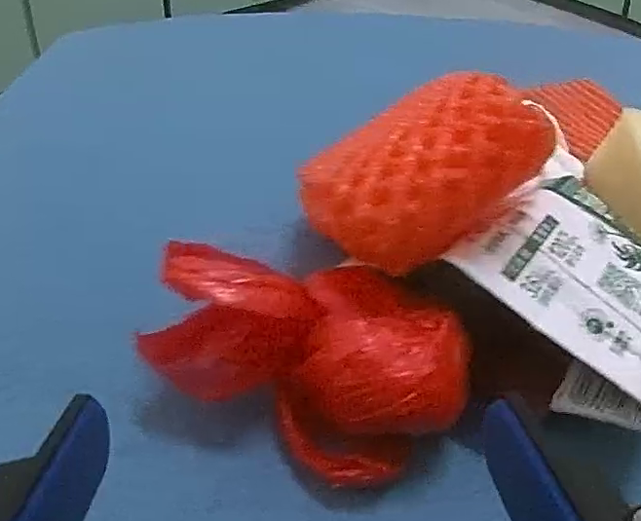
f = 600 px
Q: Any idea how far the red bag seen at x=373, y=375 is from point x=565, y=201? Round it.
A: about 8 centimetres
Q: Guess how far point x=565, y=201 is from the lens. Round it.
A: about 18 centimetres
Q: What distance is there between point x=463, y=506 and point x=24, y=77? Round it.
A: about 40 centimetres
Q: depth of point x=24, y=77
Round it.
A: about 39 centimetres
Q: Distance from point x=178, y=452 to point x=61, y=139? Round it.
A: about 22 centimetres
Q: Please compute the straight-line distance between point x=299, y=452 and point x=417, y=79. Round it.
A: about 26 centimetres
